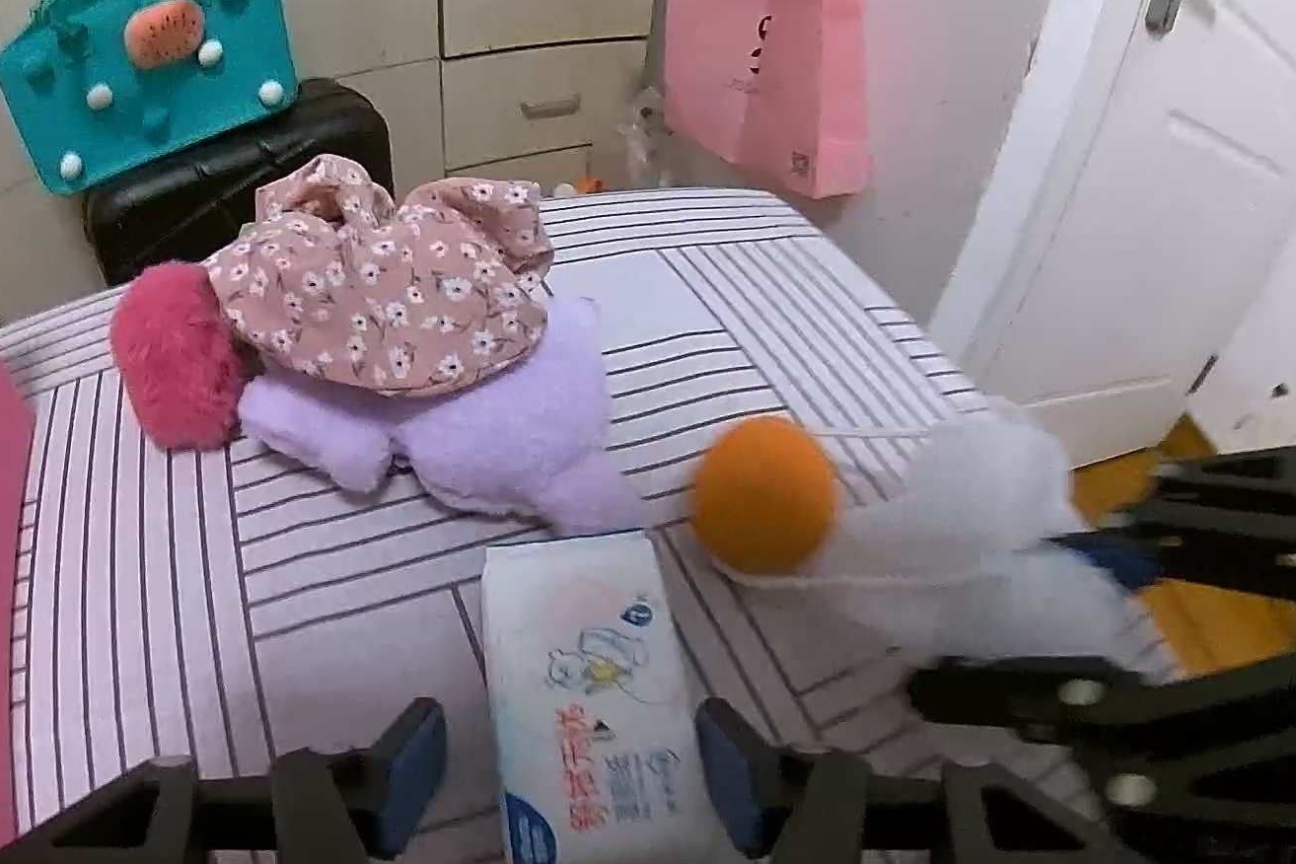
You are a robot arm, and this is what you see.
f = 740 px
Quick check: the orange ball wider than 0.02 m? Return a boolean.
True
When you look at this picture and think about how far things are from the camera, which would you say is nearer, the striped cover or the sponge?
sponge
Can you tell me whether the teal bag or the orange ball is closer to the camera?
orange ball
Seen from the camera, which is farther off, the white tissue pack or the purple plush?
purple plush
